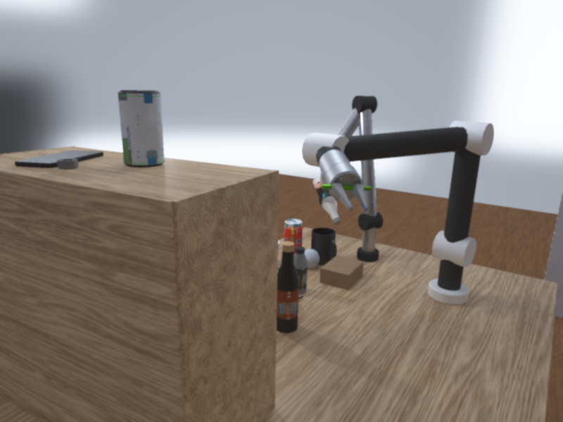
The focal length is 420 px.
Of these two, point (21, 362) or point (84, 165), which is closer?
point (84, 165)

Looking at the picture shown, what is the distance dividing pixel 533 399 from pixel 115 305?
82.3 centimetres

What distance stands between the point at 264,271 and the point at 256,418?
0.276m

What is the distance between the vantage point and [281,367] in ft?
3.024

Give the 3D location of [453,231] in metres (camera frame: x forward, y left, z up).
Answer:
(1.180, -0.489, -0.059)

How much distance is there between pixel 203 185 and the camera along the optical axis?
0.561 meters

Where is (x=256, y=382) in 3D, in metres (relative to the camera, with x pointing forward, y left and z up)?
(0.719, 0.043, -0.297)

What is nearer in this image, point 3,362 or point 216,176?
point 216,176

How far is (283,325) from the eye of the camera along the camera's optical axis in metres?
1.048

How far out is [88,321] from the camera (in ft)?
2.002

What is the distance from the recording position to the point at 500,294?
1283 millimetres

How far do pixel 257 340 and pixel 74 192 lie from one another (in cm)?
36.9

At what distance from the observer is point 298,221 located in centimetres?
149.5

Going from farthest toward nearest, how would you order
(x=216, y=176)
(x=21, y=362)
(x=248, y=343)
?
1. (x=21, y=362)
2. (x=248, y=343)
3. (x=216, y=176)

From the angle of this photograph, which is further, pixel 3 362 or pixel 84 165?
pixel 3 362

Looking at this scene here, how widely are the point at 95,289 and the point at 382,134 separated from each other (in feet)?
2.556

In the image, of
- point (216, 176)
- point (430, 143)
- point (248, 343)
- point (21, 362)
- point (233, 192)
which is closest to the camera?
point (233, 192)

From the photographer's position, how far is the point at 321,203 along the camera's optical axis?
1753mm

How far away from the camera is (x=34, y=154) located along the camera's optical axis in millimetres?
796

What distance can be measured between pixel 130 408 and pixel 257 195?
0.364m

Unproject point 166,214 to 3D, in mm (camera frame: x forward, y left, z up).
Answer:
(481, 133, -4)

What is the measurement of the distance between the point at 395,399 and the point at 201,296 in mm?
514

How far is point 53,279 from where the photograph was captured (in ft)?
2.066
